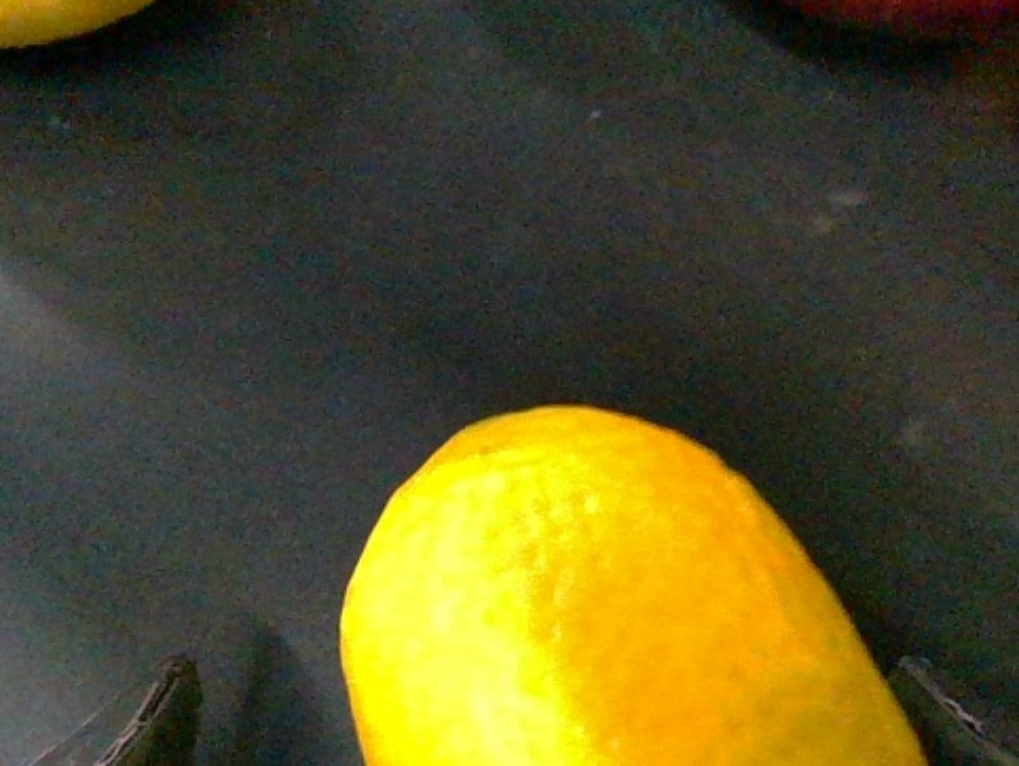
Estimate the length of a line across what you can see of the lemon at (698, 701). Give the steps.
Physical size ≈ 5.6 cm
Edges: (349, 701), (895, 701)
Size in the image = 895 − 349 = 546 px
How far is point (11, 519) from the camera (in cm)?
13.0
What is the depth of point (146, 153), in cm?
15.3
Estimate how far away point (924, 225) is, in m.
0.158
